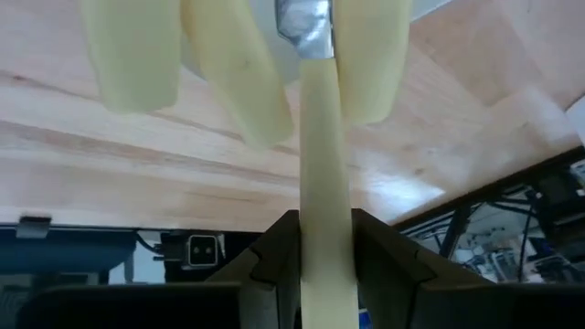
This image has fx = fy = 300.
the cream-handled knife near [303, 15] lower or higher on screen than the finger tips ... higher
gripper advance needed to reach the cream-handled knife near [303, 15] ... 1.7 cm
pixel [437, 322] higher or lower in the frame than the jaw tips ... lower
